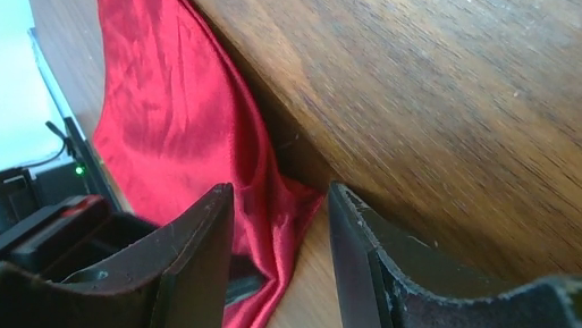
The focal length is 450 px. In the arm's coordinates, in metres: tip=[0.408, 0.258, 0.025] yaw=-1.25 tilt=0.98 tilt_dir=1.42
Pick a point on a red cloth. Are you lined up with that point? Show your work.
Red cloth: at (180, 129)
Spot straight below the gripper: (318, 174)
Offset right in the picture ≈ -0.107 m
Offset up in the picture ≈ -0.025 m, after correcting for the viewing angle (in raw pixels, the point is above the landing spot)
Picture right, in the arm's axes = (cos(yaw), sin(yaw)) = (cos(-1.25), sin(-1.25)) = (0.315, -0.949)
Picture up, in the arm's axes = (-sin(yaw), cos(yaw)) = (0.949, 0.315)
Move = offset right × picture right + offset up × picture up = -0.107 × (0.315, -0.949) + (-0.025) × (0.949, 0.315) = (-0.057, 0.094) m
Goal = tip + move = (0.408, 0.258) + (-0.057, 0.094) = (0.351, 0.352) m
Distance to move = √((-0.057)² + 0.094²) = 0.110 m
Lined up (within 0.02 m)? 0.110 ≥ 0.02, so no
